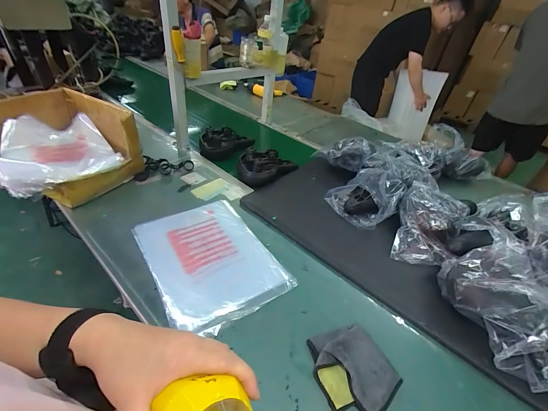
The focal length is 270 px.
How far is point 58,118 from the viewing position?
3.507ft

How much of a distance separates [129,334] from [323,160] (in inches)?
40.18

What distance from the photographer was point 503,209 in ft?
2.886

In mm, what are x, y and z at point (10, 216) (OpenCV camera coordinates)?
(-1576, 67, 1634)

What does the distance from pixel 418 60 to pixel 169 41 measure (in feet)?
6.590

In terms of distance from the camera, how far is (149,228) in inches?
32.40

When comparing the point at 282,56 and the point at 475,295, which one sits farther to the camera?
the point at 282,56

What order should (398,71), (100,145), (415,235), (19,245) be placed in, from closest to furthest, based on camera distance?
(415,235) < (100,145) < (19,245) < (398,71)

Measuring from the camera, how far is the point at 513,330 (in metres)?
0.558

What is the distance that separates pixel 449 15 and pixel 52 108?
8.364ft

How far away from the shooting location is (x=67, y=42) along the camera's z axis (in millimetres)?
1432

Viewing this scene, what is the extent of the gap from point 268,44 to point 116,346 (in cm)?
132.9

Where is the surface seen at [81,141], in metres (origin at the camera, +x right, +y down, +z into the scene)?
(-0.734, -0.242, 1.041)

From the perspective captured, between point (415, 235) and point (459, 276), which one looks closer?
point (459, 276)

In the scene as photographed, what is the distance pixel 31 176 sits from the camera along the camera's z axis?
2.489 feet

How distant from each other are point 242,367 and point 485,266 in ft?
2.340

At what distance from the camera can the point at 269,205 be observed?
96.8 cm

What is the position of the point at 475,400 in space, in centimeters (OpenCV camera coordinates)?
(40.2, 39.0, 54.5)

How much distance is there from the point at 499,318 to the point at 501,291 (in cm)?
5.7

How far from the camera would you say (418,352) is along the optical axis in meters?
0.612

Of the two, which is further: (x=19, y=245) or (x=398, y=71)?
(x=398, y=71)

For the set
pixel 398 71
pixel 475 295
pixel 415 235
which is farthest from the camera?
pixel 398 71

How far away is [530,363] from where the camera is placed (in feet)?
1.917
